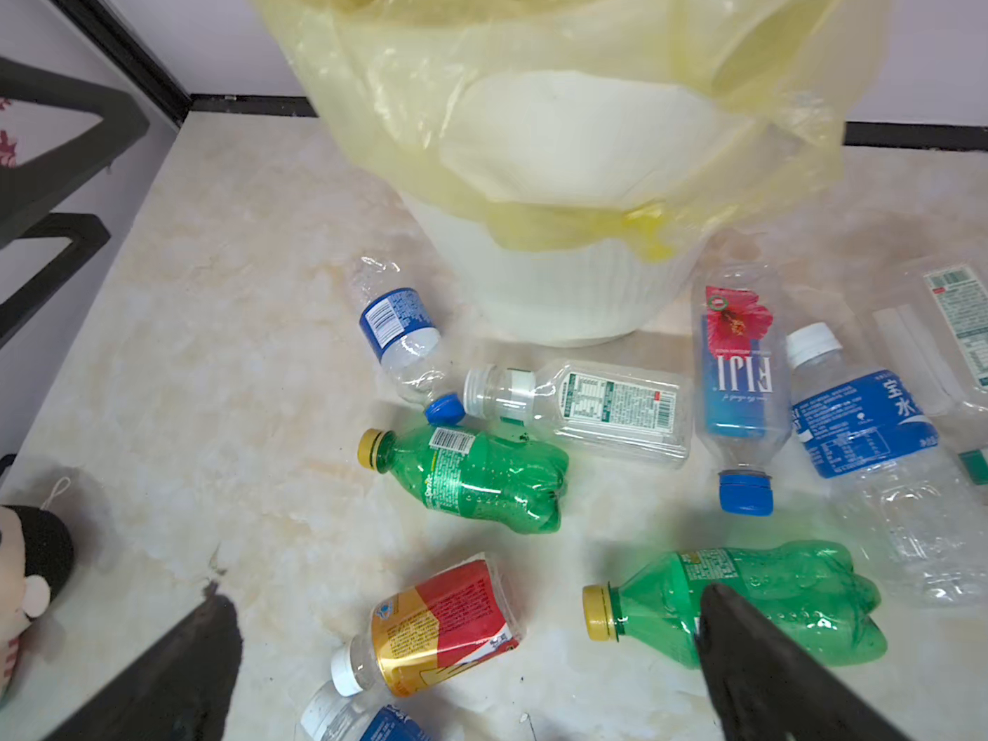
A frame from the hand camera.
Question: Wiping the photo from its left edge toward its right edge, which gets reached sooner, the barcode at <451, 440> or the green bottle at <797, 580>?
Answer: the barcode

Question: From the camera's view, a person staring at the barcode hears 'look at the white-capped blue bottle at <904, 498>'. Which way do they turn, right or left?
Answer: right

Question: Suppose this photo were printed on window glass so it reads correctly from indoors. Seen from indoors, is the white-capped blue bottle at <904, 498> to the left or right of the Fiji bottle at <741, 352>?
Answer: right

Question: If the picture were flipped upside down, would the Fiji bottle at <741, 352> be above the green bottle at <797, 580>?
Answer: no

